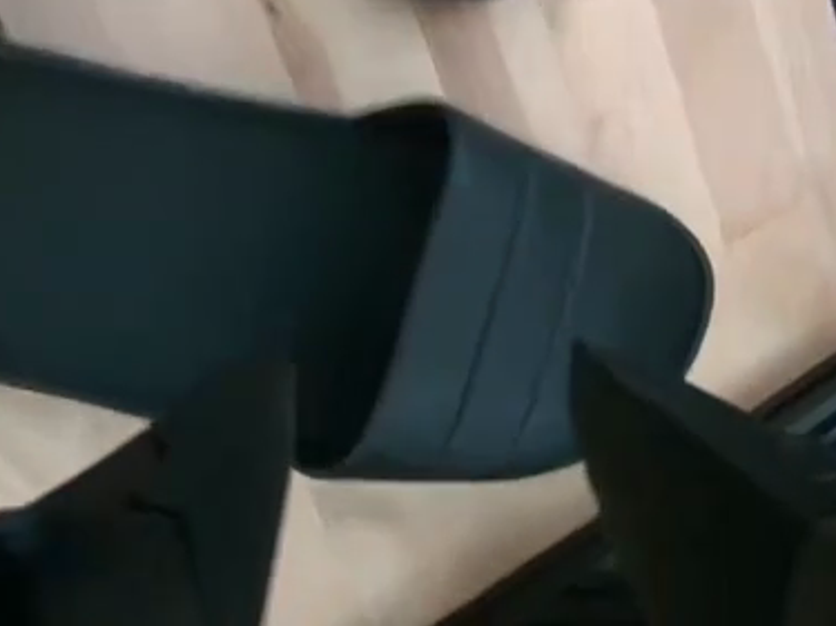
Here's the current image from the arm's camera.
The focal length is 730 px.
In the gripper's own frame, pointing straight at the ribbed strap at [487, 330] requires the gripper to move down.
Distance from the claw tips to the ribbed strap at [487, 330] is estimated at 3.2 inches.
